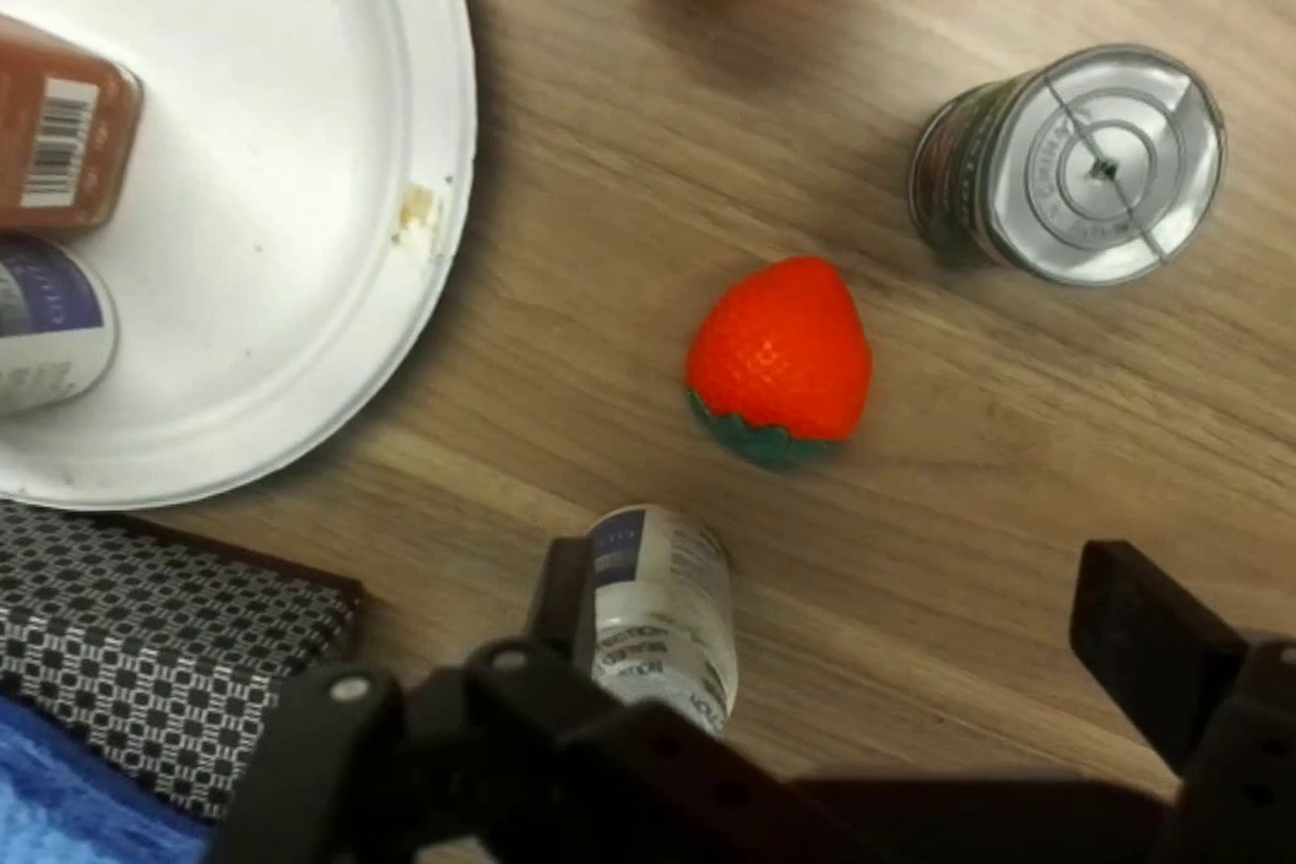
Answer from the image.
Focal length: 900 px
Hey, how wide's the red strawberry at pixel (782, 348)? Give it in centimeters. 4.5cm, roughly.
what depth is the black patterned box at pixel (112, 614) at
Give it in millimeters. About 215mm.
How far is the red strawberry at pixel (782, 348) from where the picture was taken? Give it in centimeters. That's 20.7cm.
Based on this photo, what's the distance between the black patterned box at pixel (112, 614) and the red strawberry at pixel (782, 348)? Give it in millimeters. Straight line: 171mm.
